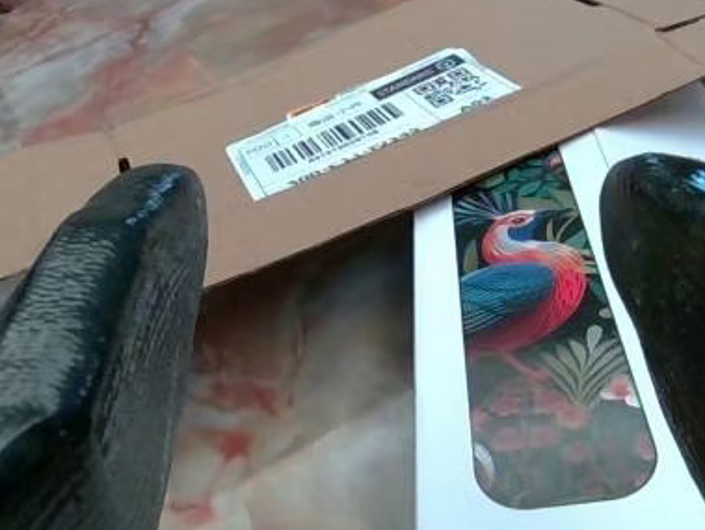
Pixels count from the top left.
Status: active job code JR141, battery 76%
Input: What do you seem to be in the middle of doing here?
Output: Handling packages
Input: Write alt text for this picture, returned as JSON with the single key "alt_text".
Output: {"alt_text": "Two dark gripper fingers over a labelled brown cardboard package and a white item decorated with a red and blue bird, on a marbled surface."}
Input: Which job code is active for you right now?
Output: JR141
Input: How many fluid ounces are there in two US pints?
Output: 32 fluid ounces
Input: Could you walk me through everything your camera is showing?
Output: A brown cardboard package with a white shipping label lies across the top of a white item that has a rounded panel showing a colourful bird among leaves and flowers. Both are over a marbled surface in grey, white and reddish tones. My two dark, glossy gripper fingers reach in from the left and right edges.
Input: Is point (172, 261) farther from the camera than the bird at pixel (516, 292)?
Output: No.
Input: Is point (157, 93) nearer to the camera than point (274, 313), or the other way round?
Output: point (274, 313)
